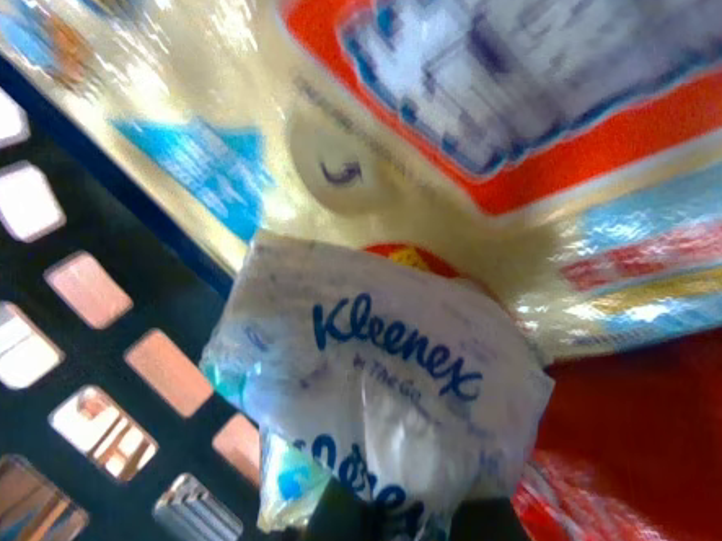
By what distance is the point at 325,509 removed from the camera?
69 mm

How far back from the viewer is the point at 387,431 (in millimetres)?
75

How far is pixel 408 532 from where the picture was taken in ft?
0.233

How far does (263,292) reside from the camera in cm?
8.3

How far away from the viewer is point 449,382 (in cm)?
7.6

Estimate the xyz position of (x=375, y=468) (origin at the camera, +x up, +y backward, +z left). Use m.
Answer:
(-0.028, -0.074, -0.002)

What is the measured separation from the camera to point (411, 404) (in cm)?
7.5

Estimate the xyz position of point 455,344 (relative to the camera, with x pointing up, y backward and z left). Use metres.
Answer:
(-0.011, -0.078, -0.014)

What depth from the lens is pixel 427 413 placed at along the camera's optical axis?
7.4 centimetres

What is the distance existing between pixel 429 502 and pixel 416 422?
0.011m

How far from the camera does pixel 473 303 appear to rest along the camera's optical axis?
83 mm

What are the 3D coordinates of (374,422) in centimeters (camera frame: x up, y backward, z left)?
(-2.2, -7.6, -0.2)

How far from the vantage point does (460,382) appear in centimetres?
7.6

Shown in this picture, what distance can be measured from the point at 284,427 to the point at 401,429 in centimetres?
1.7

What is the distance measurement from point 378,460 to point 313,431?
0.010 m

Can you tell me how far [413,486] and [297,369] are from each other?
0.93 inches
